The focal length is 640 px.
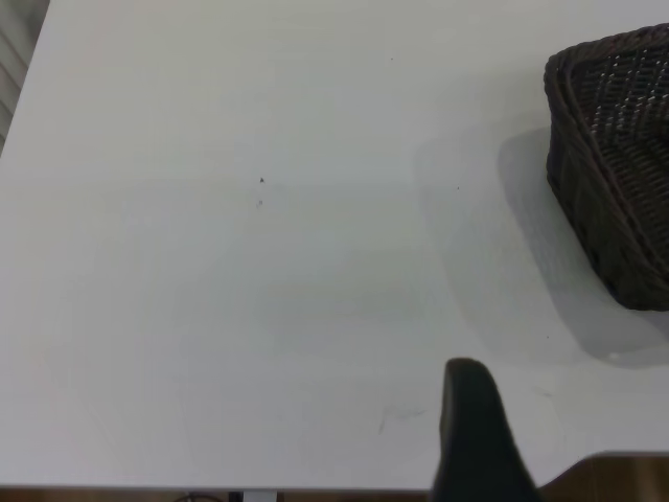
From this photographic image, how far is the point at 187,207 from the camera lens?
1.630 ft

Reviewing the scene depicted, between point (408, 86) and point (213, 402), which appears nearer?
point (213, 402)

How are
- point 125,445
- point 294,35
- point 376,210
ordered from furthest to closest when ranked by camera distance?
point 294,35 > point 376,210 > point 125,445

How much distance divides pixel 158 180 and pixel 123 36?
0.534 feet

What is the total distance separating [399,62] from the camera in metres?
0.557

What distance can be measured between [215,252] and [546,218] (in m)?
0.249

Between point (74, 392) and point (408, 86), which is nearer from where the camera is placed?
point (74, 392)

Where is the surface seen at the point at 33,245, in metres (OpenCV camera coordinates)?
(-0.231, -0.010, 0.486)

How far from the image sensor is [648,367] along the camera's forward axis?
42.9cm

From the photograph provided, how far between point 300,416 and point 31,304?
212mm

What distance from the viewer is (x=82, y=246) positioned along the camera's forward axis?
0.484 metres

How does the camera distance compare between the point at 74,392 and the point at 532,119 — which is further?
the point at 532,119

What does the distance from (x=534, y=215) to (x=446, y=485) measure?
16.69 inches

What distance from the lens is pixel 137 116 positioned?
53.8 cm

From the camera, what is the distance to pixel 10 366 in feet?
1.454

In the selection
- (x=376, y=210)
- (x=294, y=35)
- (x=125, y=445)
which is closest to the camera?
(x=125, y=445)

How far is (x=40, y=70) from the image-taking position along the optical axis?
0.564 metres

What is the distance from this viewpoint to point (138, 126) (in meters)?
0.534

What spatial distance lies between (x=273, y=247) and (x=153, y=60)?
219mm

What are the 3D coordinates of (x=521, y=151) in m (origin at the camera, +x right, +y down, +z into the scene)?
(0.143, -0.086, 0.512)

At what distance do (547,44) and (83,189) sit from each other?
0.407 m

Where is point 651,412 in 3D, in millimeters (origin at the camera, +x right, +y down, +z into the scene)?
(199, 99, 416)

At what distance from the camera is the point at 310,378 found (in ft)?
1.418
